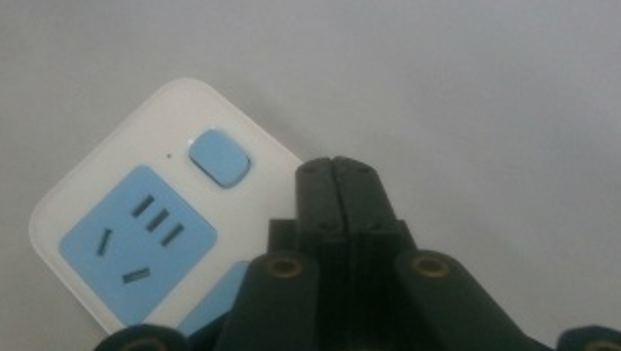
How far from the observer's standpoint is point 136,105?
0.553 feet

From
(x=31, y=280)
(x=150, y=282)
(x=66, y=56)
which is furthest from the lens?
(x=66, y=56)

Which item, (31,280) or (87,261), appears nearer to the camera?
(87,261)

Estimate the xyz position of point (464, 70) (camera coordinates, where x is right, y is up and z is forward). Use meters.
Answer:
(0.059, 0.040, 0.172)

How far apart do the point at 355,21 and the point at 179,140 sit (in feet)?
0.296

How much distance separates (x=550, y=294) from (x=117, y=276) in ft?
0.438

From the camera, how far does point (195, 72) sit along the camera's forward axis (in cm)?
17.3

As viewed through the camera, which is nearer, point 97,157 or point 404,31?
point 97,157

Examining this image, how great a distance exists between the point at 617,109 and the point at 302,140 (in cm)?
11.7

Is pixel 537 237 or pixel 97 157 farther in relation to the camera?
pixel 537 237

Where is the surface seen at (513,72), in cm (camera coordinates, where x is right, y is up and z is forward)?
(7.7, 3.9, 17.2)

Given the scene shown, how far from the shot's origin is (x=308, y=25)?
178 millimetres

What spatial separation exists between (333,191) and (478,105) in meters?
0.098

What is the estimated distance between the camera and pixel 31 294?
148mm

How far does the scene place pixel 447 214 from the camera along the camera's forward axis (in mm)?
155

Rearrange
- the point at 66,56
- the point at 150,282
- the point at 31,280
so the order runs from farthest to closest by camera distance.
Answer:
the point at 66,56 > the point at 31,280 > the point at 150,282

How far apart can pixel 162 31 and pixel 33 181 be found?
0.076m

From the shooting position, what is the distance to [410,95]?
0.554ft

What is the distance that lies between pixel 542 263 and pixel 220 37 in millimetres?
143

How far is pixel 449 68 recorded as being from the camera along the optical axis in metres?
0.172

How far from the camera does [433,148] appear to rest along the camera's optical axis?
16.3 cm

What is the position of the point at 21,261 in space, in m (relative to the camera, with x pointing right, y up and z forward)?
(-0.101, -0.030, 0.151)

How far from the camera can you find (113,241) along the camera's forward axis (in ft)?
0.404
